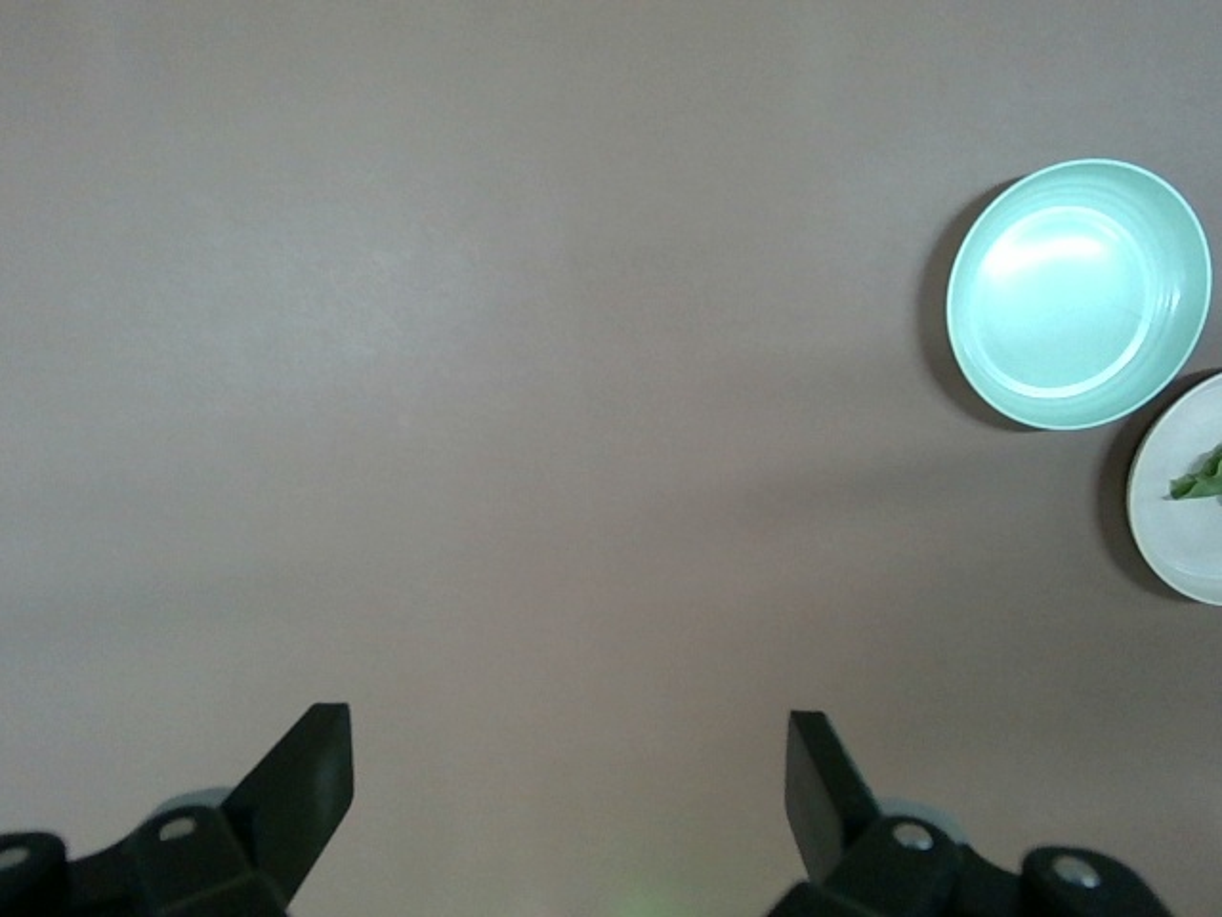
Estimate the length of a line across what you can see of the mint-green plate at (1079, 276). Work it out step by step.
True span ≈ 19.7 cm
Edge pixels: (1079, 161), (1079, 426)
Span in pixels = 426 − 161 = 265 px
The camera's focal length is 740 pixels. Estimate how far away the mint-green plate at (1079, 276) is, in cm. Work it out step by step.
Distance = focal length × true span / span in pixels = 740 × 19.7 / 265 = 55.0 cm
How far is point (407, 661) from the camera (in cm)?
63.1
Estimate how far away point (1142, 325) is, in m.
0.572
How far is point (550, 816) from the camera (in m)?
0.658
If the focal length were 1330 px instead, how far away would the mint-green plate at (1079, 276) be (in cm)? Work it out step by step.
Distance = focal length × true span / span in pixels = 1330 × 19.7 / 265 = 98.9 cm
